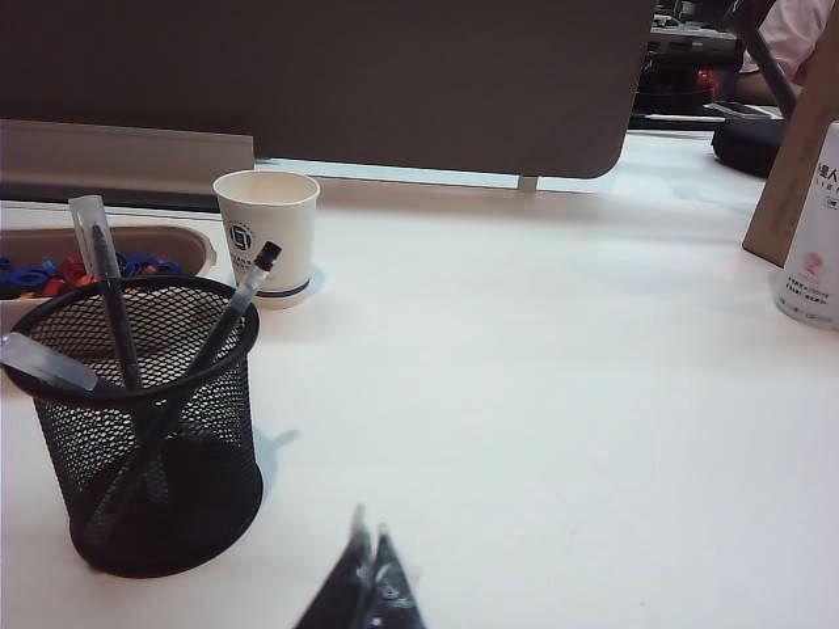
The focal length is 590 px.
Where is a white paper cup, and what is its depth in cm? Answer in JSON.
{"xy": [281, 210], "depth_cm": 39.6}
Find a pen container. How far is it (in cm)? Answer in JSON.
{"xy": [167, 530], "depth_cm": 24.5}
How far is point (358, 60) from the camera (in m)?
0.638
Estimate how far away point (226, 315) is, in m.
0.245
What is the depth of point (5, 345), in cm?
17.5
